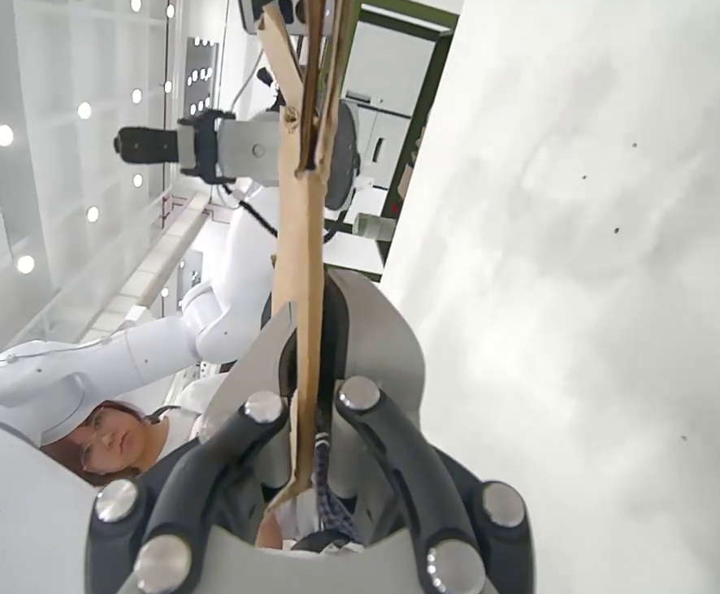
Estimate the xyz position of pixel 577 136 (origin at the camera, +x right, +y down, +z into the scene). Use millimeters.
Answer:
(158, -117, 290)

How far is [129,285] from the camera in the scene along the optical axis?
5.664m

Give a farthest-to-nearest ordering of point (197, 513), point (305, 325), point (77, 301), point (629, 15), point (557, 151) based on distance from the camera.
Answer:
point (77, 301) > point (557, 151) > point (629, 15) > point (305, 325) > point (197, 513)

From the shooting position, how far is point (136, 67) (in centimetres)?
525.3

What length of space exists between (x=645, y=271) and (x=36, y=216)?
538.2 centimetres

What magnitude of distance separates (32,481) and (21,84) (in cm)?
497.5

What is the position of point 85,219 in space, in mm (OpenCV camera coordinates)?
(-3641, -1020, 4798)

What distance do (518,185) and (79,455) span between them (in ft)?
3.116

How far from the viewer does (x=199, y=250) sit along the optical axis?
20.618 feet

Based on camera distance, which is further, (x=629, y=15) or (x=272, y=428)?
(x=629, y=15)

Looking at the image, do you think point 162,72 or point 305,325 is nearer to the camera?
point 305,325

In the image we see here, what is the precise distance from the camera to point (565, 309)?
283 millimetres

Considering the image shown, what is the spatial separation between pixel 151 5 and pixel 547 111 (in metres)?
7.205

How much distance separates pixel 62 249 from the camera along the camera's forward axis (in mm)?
4491

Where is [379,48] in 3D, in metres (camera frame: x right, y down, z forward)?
(0.054, -0.701, 1.092)

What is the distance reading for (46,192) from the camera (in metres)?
4.094

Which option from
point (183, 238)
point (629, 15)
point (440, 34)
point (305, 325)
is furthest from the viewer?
point (183, 238)

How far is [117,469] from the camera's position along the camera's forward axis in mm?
805

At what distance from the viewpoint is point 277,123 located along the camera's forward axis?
0.259 m

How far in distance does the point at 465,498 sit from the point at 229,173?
250 mm

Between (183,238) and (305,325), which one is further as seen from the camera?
(183,238)

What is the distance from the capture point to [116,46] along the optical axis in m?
4.772

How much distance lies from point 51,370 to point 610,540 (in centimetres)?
61.2
